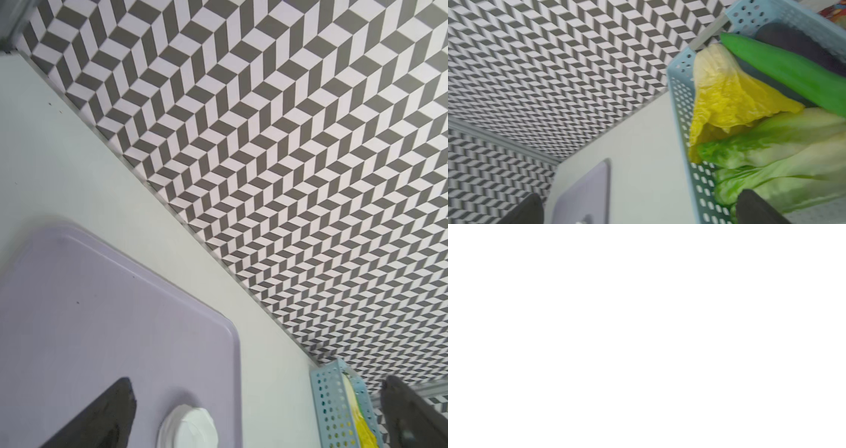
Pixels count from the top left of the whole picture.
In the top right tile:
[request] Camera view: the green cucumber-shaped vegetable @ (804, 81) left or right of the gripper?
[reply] Looks like right.
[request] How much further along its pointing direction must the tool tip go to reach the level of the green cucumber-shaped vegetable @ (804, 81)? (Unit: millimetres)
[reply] Close to 111 millimeters.
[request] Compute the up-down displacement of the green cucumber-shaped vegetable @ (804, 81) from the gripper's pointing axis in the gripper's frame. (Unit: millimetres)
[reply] Roughly 5 millimeters up.
